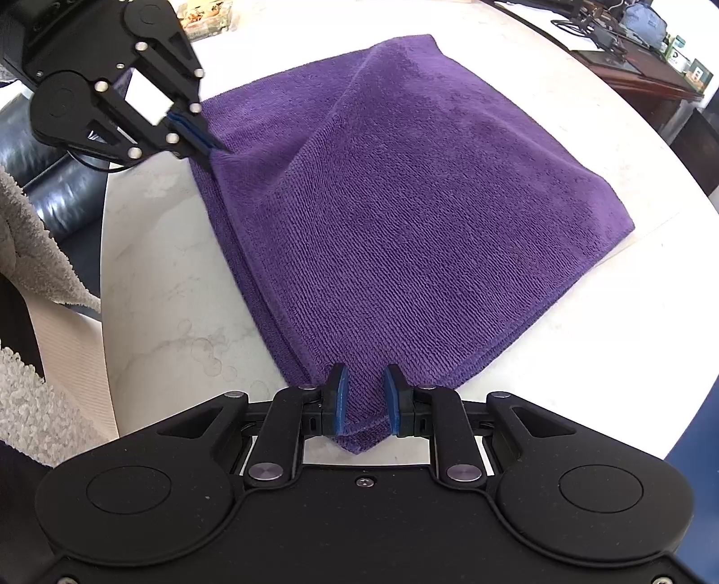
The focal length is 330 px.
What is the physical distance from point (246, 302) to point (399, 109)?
0.190 metres

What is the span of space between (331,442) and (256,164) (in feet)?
0.632

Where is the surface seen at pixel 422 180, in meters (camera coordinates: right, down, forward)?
(0.037, -0.075, 0.205)

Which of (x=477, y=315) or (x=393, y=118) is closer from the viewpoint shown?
(x=477, y=315)

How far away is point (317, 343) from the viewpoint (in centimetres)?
17.7

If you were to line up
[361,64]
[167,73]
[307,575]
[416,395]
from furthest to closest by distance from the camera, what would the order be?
[361,64], [167,73], [416,395], [307,575]

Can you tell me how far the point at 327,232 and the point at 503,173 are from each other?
0.456 ft

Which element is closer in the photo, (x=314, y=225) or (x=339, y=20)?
(x=314, y=225)

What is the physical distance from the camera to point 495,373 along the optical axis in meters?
0.184

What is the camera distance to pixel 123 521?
0.119 feet

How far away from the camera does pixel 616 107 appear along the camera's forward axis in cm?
33.0

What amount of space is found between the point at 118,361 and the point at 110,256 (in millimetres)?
91

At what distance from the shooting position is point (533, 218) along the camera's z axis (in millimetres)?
210

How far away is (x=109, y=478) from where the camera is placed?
45 mm

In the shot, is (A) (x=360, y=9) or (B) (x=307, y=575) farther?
(A) (x=360, y=9)

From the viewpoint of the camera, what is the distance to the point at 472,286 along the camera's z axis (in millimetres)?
188

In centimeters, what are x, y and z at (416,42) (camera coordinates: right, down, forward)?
(6.2, -30.0, 31.0)

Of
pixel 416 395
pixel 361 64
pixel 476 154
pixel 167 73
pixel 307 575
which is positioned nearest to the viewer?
pixel 307 575

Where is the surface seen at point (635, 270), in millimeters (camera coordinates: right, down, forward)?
(229, -22, 217)

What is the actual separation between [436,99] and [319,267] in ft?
0.628

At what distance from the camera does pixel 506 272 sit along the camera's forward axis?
19.4 cm

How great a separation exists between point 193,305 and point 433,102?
24.9 cm

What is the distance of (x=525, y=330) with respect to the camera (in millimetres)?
190
